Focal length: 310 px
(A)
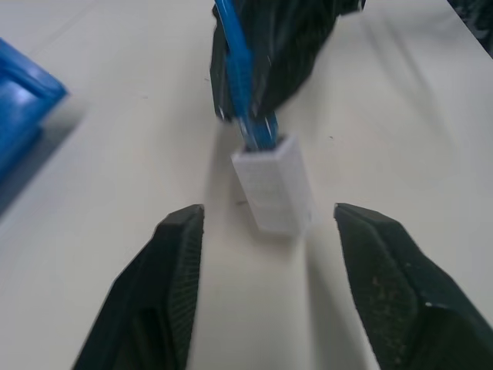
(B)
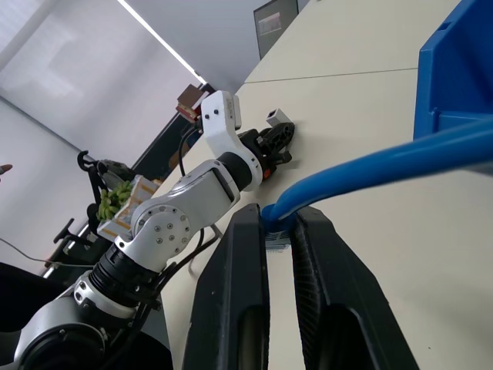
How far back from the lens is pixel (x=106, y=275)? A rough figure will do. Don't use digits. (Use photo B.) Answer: Eleven inches.
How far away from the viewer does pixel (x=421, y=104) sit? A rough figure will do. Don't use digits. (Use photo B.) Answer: Six inches.
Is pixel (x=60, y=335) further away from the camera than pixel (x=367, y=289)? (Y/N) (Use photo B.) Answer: Y.
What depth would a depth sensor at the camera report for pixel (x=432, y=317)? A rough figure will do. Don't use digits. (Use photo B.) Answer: Seven inches.
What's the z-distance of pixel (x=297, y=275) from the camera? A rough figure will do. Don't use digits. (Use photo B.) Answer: Three inches.
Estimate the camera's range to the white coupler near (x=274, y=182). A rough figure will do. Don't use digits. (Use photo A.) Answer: Four inches.
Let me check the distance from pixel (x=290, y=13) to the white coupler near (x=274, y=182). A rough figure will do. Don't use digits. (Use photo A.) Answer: Two inches.
